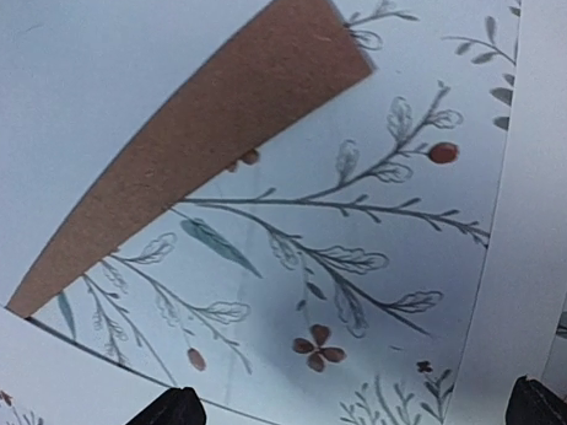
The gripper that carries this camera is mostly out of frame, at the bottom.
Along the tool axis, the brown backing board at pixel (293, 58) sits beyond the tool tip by 5.7 centimeters.
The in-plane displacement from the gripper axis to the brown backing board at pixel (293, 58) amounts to 1.6 centimeters left and 7.5 centimeters up.
